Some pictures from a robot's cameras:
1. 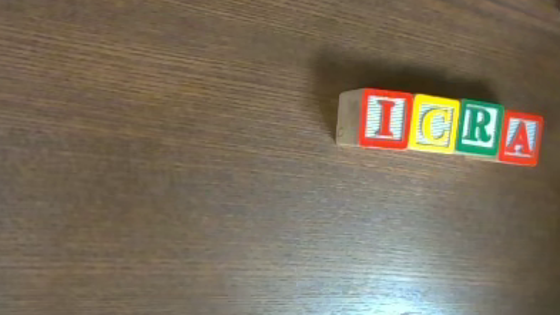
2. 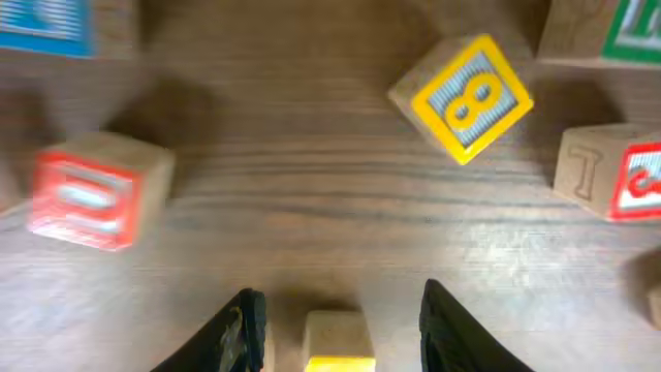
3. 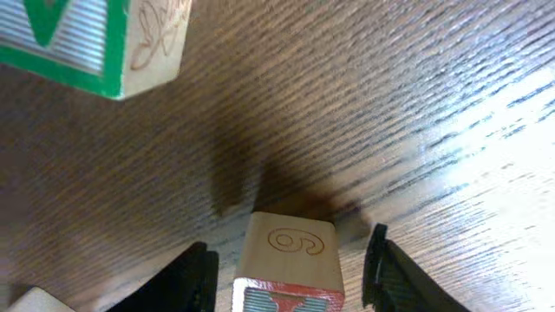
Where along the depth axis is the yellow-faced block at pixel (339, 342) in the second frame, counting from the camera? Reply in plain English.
Approximately 152 millimeters.

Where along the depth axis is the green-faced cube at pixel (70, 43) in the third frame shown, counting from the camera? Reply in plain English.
Roughly 54 millimeters from the viewpoint.

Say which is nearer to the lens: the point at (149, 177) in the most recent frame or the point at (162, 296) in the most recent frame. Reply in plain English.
The point at (162, 296) in the most recent frame sits closer.

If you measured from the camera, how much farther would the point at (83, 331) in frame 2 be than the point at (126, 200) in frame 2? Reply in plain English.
About 54 millimeters.

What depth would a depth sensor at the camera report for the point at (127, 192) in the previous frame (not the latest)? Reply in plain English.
The depth is 110 millimeters.

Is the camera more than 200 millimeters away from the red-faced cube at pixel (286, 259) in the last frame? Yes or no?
No

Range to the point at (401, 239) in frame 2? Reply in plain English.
Looks like 158 millimeters.

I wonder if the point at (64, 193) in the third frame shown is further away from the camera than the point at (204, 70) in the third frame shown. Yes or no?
Yes

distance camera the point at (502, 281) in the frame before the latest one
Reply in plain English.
It's about 171 millimeters away.

